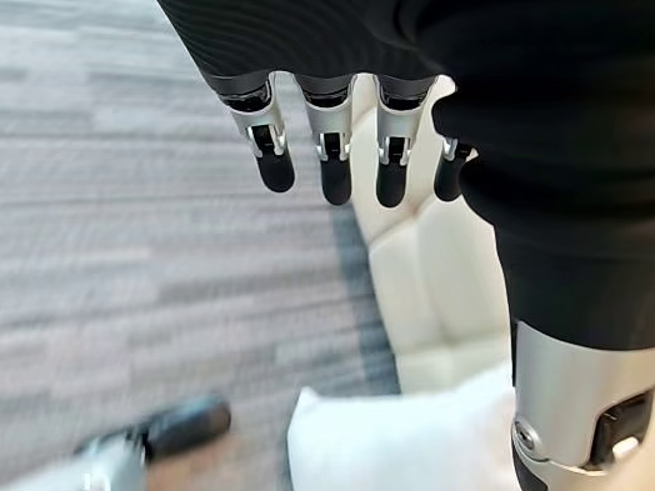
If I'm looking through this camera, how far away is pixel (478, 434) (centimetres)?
It's about 32.8 centimetres away.

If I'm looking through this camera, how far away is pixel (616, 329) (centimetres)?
It's about 5.7 centimetres away.

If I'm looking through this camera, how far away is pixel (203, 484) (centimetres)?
It's about 53.8 centimetres away.

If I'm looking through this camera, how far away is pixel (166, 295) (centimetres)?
It's about 61.6 centimetres away.

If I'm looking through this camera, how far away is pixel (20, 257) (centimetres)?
It's about 57.3 centimetres away.

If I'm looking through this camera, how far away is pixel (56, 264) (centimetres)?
It's about 58.4 centimetres away.

